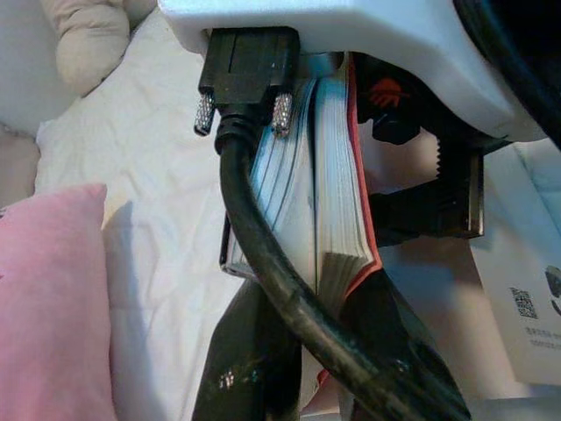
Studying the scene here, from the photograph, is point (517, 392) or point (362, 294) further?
point (517, 392)

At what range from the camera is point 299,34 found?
0.251 ft

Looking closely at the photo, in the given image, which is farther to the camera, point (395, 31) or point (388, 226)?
point (388, 226)

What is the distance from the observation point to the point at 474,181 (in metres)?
0.113

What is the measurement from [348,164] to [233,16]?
4.0cm

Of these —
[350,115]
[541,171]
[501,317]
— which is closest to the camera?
[350,115]

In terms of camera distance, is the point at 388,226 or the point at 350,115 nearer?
the point at 350,115

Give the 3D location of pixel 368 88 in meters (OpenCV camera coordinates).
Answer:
(0.024, -0.035, 0.099)

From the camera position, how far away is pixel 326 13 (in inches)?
2.72

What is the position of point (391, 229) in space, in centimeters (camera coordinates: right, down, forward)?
(4.3, 0.7, 14.0)

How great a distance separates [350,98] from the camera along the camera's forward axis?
9.2 cm

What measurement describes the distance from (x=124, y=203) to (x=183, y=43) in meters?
0.346

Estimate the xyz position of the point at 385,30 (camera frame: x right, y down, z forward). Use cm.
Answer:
(2.0, -3.6, 7.0)

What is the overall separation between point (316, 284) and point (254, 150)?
31mm

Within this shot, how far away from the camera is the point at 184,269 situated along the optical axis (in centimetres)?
25.7

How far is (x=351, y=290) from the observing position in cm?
6.8

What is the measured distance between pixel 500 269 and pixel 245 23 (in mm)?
124

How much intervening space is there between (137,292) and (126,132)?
1.062 ft

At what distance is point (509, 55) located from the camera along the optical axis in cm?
7.0

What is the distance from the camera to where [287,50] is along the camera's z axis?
75mm

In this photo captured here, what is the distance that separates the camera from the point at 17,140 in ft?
2.878

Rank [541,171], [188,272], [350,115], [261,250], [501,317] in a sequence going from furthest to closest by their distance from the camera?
[188,272] → [541,171] → [501,317] → [350,115] → [261,250]

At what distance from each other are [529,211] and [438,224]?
2.15 inches
